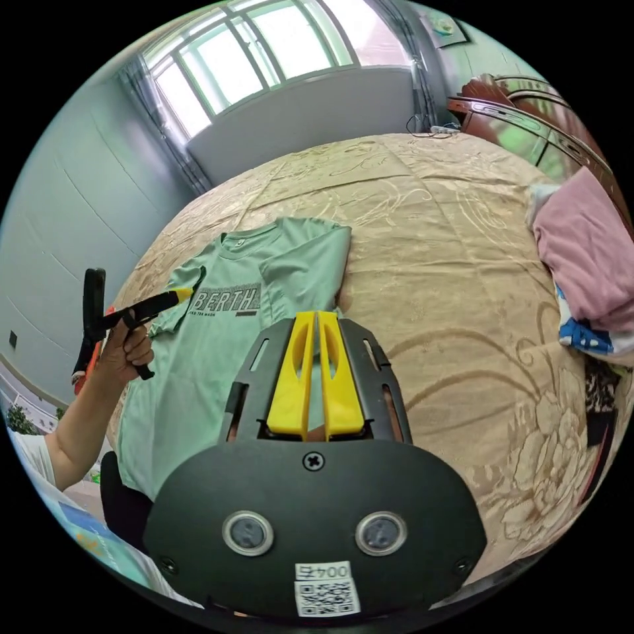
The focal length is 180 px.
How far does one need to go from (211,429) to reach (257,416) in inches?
8.90

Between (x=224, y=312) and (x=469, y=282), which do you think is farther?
(x=224, y=312)

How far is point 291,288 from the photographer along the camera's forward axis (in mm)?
286

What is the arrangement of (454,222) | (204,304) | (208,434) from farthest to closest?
(204,304)
(454,222)
(208,434)

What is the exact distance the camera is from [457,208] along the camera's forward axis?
0.283 m

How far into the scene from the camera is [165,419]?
23.5cm

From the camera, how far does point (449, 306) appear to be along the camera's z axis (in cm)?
20.5

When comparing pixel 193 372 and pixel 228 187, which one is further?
pixel 228 187

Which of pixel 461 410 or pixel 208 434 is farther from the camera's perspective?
pixel 208 434

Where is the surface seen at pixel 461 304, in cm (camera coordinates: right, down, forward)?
(19.1, -2.3, 20.1)

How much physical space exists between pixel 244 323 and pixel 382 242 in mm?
270

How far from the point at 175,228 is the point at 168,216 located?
1.101m

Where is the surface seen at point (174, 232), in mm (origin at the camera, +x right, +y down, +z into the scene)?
(-852, -525, 808)

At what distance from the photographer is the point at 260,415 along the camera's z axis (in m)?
0.063

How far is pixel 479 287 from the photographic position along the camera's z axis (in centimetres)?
20.2

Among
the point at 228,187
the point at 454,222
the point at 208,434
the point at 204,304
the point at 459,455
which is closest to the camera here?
the point at 459,455

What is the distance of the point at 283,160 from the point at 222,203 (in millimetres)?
467

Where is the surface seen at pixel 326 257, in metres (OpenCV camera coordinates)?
(0.012, -0.102, 0.279)

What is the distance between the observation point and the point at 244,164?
140.4cm

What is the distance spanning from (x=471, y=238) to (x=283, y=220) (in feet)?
1.302

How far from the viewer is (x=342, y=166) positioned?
20.60 inches

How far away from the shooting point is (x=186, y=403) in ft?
0.797

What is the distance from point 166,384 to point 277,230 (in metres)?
0.408
